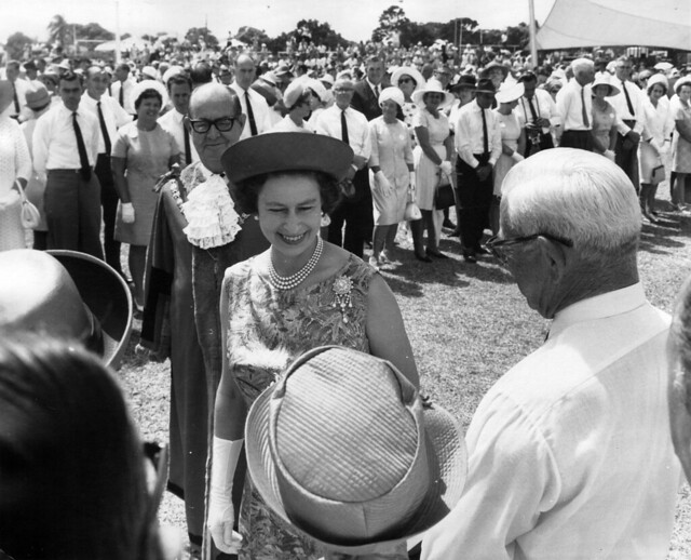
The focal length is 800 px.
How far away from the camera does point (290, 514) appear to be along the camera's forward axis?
3.84ft

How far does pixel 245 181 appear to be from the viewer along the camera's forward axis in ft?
8.14

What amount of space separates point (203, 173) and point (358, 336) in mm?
1208

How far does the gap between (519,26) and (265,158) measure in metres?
69.3

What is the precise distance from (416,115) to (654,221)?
4232 millimetres

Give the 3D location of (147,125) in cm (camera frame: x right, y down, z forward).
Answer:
(-157, -122, 638)

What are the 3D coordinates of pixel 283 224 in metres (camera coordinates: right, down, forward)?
(-0.19, -0.17, 2.40)

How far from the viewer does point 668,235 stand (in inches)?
402

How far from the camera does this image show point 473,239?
872cm

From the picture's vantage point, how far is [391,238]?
28.7 feet

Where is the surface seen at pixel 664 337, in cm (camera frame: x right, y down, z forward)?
(66, 12, 165)

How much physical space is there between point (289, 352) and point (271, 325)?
0.11m

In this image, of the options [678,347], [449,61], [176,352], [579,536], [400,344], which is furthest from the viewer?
[449,61]

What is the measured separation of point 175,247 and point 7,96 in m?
2.91

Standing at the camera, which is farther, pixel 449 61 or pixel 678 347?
pixel 449 61

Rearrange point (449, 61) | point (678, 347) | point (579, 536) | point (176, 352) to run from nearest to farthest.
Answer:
point (678, 347)
point (579, 536)
point (176, 352)
point (449, 61)

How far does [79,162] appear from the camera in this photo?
662 cm

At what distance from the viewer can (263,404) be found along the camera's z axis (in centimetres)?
132

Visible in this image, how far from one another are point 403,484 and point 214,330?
1.99 meters

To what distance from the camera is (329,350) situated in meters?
1.26

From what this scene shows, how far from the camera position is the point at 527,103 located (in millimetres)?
9758

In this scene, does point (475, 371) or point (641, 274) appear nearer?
point (475, 371)

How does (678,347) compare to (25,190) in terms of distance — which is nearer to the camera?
(678,347)
